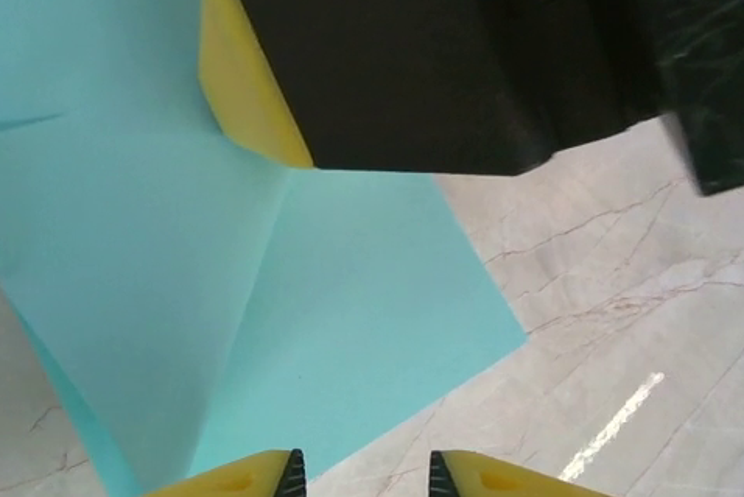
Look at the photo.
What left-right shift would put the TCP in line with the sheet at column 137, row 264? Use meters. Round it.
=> Left 0.05 meters
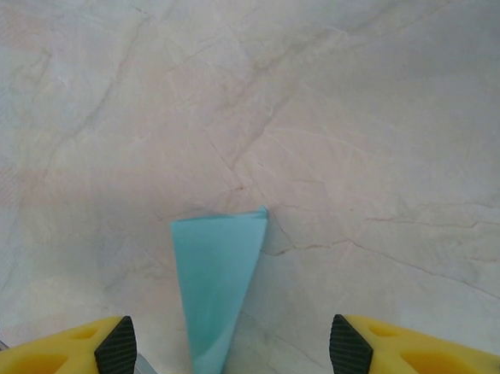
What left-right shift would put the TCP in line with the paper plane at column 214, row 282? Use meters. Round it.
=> Left 0.01 meters
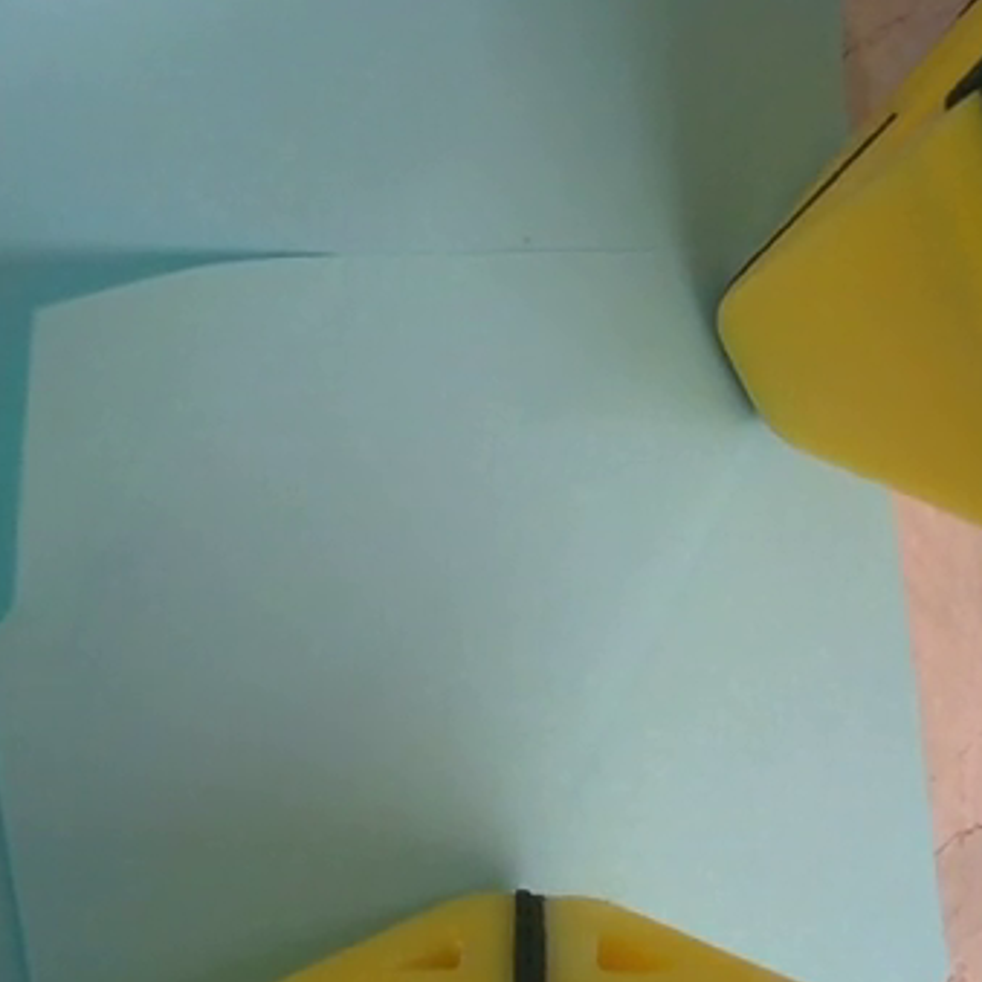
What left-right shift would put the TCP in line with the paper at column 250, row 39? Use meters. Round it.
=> Left 0.02 meters
